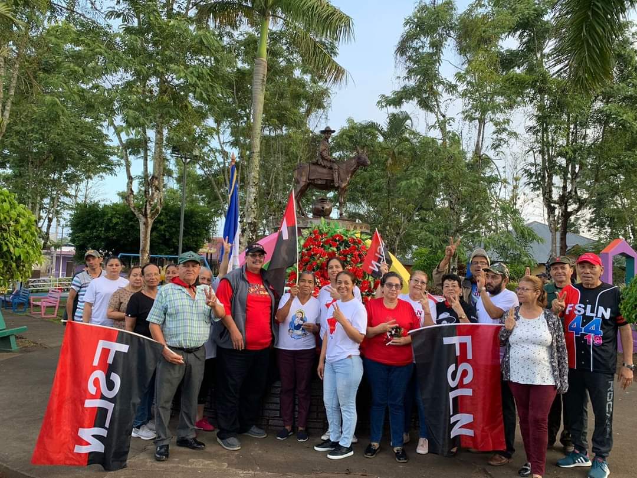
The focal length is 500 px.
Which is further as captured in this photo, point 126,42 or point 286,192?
point 286,192

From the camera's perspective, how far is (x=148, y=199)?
13484 millimetres

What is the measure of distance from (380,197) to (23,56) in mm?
14664

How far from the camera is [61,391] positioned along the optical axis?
398cm

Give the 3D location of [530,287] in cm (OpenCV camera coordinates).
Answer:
(171, 39, 403)

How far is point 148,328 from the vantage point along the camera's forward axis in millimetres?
4754

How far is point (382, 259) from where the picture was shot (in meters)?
5.97

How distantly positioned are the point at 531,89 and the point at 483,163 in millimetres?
2933

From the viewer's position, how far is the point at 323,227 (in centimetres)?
691

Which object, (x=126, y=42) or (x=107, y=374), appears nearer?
(x=107, y=374)

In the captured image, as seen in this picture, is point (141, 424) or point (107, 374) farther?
point (141, 424)

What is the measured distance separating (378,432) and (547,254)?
105 ft

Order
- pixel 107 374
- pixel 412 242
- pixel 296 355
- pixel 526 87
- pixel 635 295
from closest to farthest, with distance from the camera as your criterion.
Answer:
1. pixel 107 374
2. pixel 296 355
3. pixel 635 295
4. pixel 526 87
5. pixel 412 242

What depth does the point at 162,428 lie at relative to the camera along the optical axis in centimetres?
432

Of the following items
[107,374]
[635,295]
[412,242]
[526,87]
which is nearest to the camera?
[107,374]

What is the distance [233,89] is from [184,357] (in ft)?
52.8

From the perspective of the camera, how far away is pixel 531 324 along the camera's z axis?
13.2 ft

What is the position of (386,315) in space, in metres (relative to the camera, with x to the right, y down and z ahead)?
(0.61, 0.68, 4.46)

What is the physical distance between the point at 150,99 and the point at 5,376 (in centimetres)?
664

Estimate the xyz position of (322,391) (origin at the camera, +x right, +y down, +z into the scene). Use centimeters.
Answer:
(4, 149, 489)

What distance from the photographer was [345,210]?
87.2ft

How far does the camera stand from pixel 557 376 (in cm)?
392

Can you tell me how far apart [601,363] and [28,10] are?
13.4m
